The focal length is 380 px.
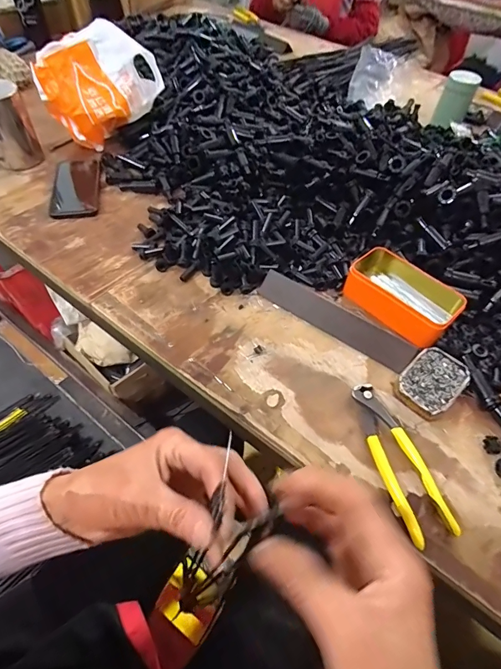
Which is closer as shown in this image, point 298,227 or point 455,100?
point 298,227

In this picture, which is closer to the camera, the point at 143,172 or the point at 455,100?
the point at 143,172

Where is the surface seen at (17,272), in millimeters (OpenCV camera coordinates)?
(-526, -139, 854)

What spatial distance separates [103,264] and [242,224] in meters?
0.212

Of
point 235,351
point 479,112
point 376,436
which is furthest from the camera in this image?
point 479,112

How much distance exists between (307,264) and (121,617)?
1.562 ft

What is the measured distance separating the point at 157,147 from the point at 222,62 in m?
0.319

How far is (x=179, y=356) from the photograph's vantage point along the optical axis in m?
0.469

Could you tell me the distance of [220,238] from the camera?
546 mm

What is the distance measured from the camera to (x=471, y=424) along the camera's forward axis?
1.402 ft

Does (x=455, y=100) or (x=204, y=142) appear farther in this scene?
(x=455, y=100)

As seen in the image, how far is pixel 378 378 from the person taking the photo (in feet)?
1.517

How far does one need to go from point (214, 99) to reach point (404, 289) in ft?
1.775

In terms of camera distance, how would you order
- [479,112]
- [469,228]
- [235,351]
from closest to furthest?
[235,351] → [469,228] → [479,112]

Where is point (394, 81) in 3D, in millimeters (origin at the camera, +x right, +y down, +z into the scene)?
(311, -547, 818)

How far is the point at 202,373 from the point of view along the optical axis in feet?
1.488

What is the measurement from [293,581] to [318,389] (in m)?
0.277

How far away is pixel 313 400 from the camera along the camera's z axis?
444 millimetres

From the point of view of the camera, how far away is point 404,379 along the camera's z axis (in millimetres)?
442

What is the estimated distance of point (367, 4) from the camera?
1.302 meters

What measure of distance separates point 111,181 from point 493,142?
751mm

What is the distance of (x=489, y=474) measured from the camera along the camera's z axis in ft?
1.302

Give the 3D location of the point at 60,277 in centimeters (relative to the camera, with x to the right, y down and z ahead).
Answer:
(-26.8, -8.1, 53.5)
